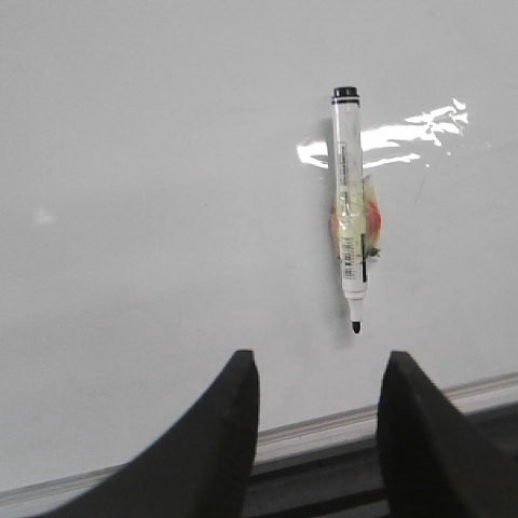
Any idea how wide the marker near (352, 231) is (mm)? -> About 16 mm.
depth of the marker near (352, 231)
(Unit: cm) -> I'd estimate 29.7 cm.
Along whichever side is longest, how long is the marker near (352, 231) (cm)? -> I'd guess 13.9 cm.
